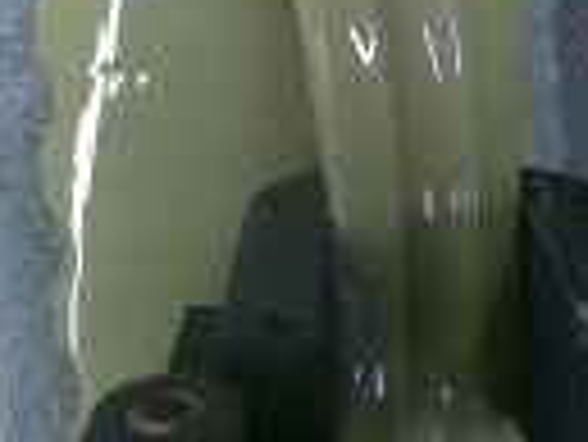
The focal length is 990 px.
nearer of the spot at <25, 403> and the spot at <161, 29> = spot at <161, 29>
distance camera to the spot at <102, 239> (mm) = 120
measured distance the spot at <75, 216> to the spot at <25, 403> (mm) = 37
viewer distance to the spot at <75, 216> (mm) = 120
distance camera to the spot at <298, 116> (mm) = 111
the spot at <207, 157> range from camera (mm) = 114
